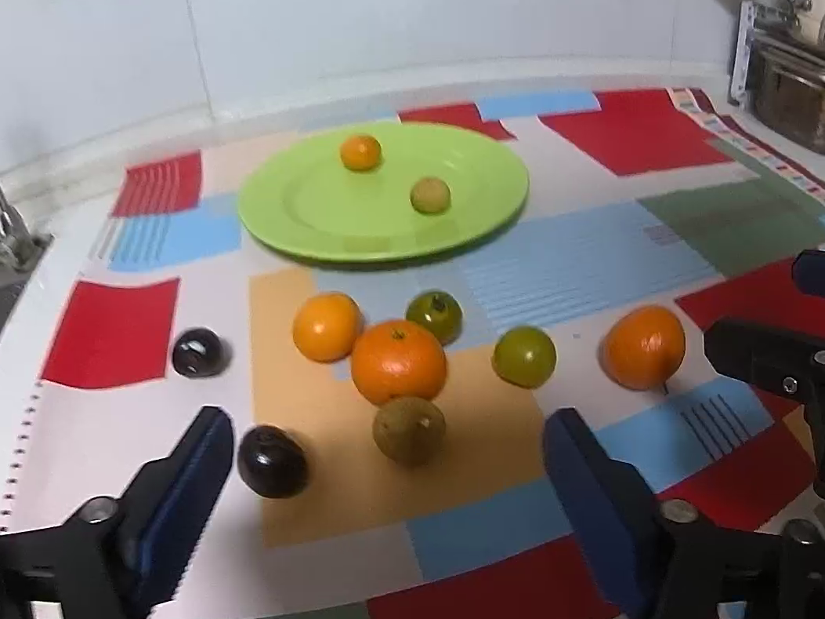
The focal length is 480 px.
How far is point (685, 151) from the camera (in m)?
0.411
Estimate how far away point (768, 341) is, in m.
0.100
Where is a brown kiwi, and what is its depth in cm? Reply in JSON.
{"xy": [409, 431], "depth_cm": 17.5}
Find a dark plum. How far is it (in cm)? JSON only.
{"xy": [272, 460], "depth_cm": 16.9}
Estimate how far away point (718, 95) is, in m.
0.543
